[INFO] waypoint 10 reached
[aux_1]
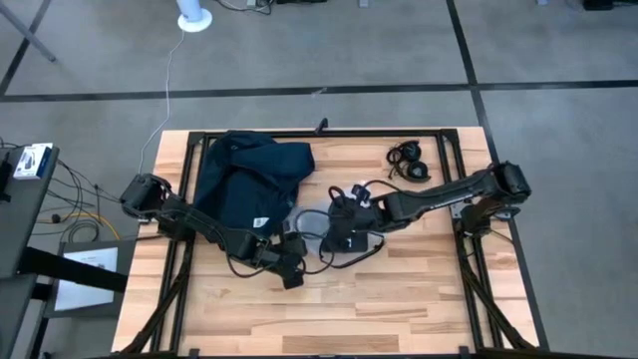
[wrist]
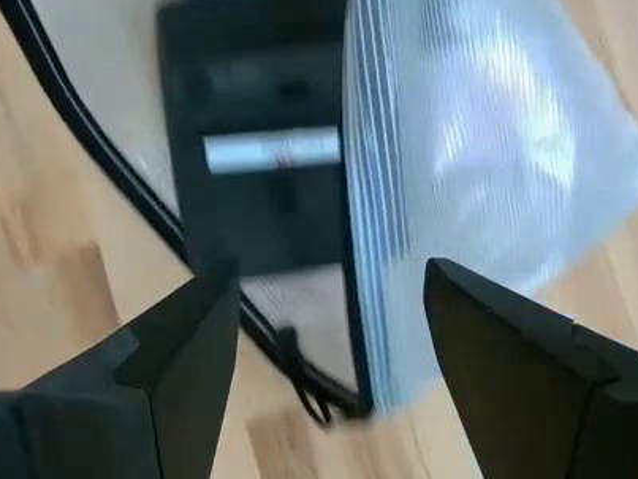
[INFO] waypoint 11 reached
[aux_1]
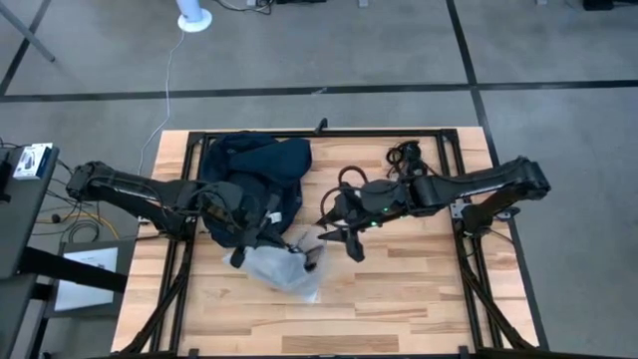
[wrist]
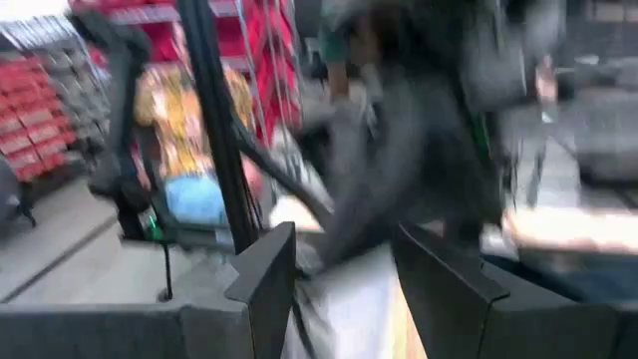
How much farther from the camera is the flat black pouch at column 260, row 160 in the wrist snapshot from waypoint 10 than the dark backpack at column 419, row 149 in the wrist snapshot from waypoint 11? 13.5 centimeters.
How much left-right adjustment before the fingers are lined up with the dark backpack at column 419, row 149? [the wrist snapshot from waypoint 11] Right by 3.0 centimeters.
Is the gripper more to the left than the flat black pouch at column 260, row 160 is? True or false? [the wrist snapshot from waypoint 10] False.
